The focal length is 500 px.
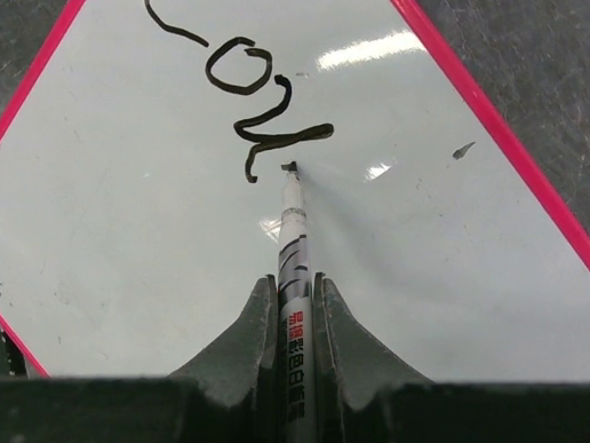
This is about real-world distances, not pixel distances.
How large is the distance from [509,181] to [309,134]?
73 millimetres

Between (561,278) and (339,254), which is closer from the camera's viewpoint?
(561,278)

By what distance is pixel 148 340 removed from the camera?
25.6cm

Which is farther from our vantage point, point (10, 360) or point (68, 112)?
point (10, 360)

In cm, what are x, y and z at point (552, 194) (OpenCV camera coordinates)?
(8.4, -0.9, 15.8)

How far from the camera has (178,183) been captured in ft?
0.711

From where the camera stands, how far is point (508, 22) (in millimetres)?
395

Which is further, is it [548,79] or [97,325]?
[548,79]

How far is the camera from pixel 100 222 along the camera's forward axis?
0.795ft

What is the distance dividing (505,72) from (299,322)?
0.360 meters

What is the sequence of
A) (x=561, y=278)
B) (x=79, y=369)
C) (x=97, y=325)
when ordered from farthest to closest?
(x=79, y=369) → (x=97, y=325) → (x=561, y=278)

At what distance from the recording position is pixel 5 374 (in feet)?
1.090

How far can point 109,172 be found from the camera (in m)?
0.230

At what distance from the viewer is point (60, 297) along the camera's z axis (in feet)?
0.896

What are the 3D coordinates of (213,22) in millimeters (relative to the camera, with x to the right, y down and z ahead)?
(-31, -75, 188)

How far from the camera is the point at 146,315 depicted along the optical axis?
250mm

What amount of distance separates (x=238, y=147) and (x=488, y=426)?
7.02 inches

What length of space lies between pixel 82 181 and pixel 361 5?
0.153 metres

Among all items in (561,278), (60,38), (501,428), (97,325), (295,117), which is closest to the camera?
(501,428)

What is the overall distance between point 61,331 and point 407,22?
246mm

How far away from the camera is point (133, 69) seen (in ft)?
0.681

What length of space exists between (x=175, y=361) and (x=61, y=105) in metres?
0.135

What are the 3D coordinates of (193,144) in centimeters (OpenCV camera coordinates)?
(-4.2, -3.2, 20.8)
